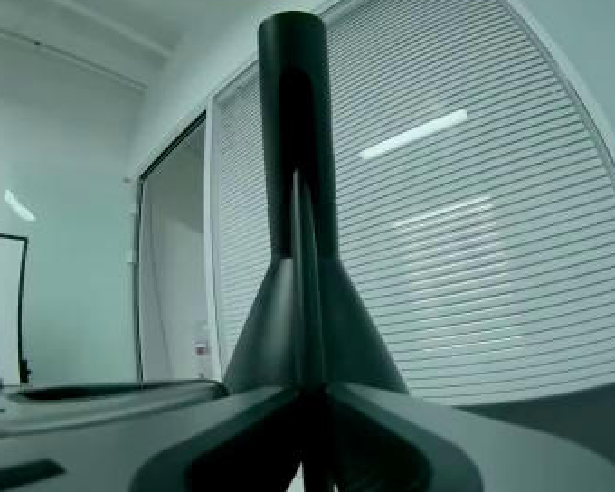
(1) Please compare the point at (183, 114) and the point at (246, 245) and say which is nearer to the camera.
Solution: From the camera's viewpoint, the closer of the point at (183, 114) and the point at (246, 245) is the point at (246, 245).
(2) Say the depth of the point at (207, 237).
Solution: Looking through the camera, the point at (207, 237) is about 1051 millimetres away.
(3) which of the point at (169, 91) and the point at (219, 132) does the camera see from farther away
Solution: Of the pair the point at (169, 91) and the point at (219, 132), the one farther out is the point at (169, 91).
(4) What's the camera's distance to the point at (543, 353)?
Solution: The z-distance from the camera to the point at (543, 353) is 403 millimetres.
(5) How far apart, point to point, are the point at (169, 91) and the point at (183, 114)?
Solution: The distance separating the point at (169, 91) and the point at (183, 114) is roughly 474 millimetres.
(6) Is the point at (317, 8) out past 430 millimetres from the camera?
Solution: yes
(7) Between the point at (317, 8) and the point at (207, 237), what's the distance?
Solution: Taking depth into account, the point at (317, 8) and the point at (207, 237) are 1007 millimetres apart.
